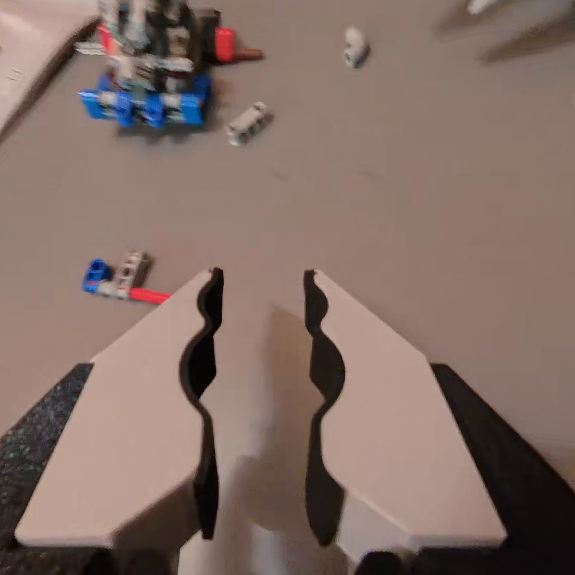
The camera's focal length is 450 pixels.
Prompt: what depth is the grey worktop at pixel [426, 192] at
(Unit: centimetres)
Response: 19.7 centimetres

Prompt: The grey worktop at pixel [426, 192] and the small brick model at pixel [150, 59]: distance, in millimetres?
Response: 139 millimetres

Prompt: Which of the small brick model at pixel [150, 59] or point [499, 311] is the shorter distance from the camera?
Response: point [499, 311]

